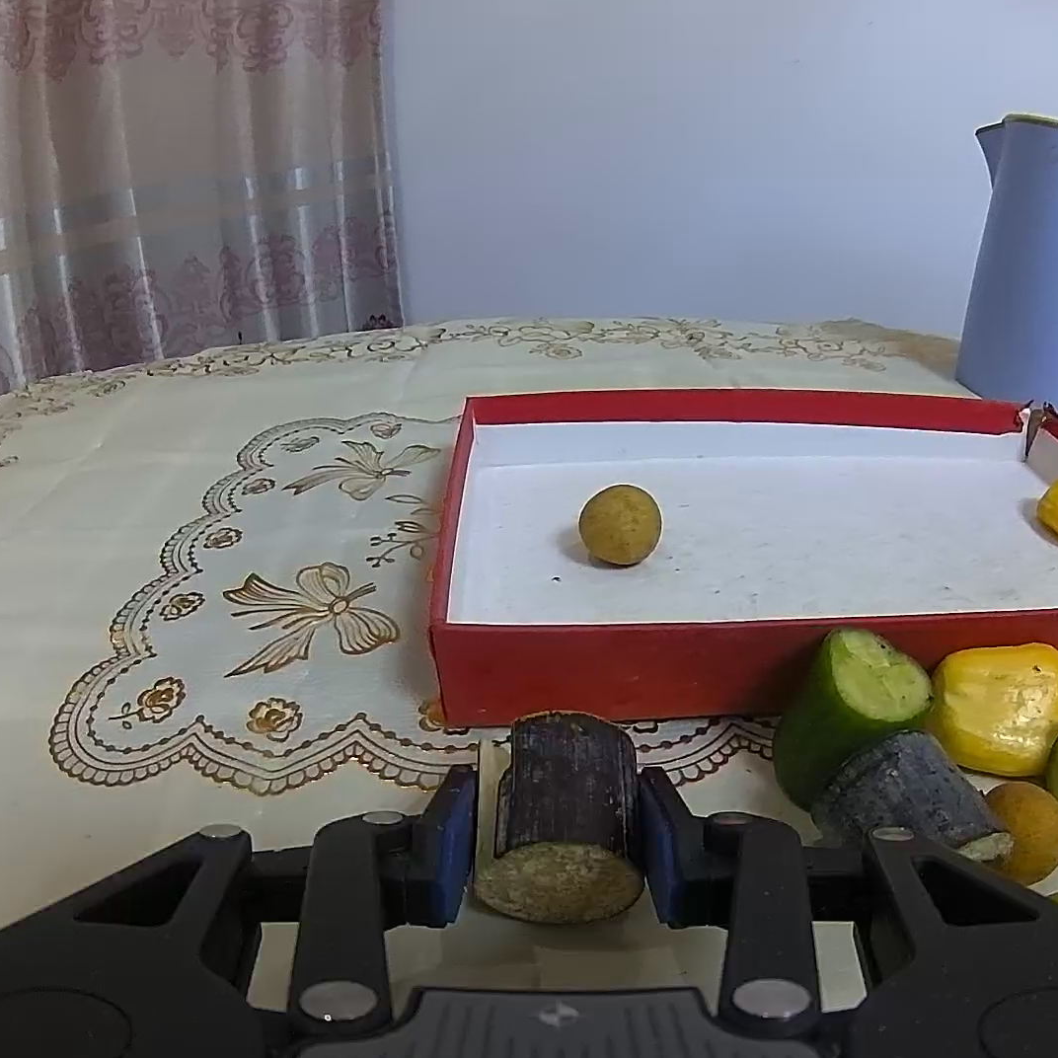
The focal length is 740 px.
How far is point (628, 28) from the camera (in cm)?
90.6
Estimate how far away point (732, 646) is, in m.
0.18
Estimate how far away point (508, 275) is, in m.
1.20
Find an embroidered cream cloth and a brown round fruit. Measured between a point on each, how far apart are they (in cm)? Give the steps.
Embroidered cream cloth: at (70, 563), depth ≈ 28.4 cm
Brown round fruit: at (620, 525), depth ≈ 25.4 cm
Gap across the image ≈ 24.3 cm
Depth gap = 28.4 - 25.4 = 3.0 cm
Total distance = √(gap across the image² + depth gap²) = √(24.3² + 3.0²) = 24.5 cm
